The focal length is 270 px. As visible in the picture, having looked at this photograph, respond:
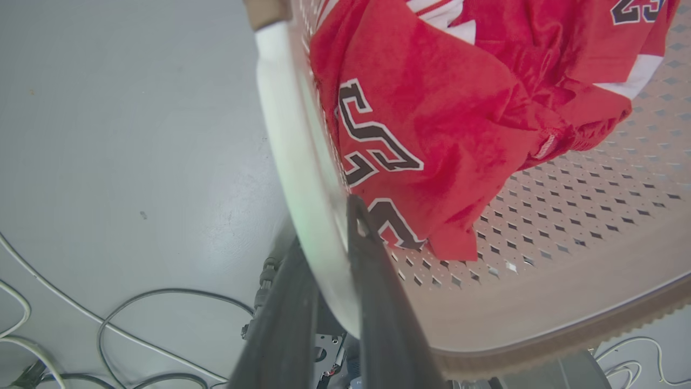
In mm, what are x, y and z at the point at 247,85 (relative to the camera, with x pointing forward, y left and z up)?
(369, 135, 138)

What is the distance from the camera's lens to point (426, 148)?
192 mm

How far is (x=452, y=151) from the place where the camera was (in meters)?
0.191

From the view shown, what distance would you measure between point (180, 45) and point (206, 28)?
4.3cm

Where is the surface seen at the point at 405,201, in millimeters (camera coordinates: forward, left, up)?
(199, -45, -13)

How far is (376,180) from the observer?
206 mm

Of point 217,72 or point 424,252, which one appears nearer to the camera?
point 424,252

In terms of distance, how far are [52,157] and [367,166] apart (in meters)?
0.497

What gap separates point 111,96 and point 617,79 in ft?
1.862

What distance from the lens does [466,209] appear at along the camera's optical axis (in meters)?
0.193

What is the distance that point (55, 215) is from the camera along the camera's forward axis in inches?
15.77

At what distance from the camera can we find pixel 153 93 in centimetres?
36.8

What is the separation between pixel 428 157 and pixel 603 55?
0.150 meters

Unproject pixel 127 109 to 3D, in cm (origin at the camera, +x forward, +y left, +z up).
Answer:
(37.0, 31.0, 10.6)

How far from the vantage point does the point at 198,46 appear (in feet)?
1.185

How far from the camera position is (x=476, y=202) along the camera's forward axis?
0.191 metres

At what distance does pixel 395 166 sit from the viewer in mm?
200

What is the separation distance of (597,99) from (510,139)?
0.266 feet

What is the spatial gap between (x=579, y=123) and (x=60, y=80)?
61.3 cm

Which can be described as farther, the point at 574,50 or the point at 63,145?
the point at 63,145

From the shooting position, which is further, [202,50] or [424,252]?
[202,50]
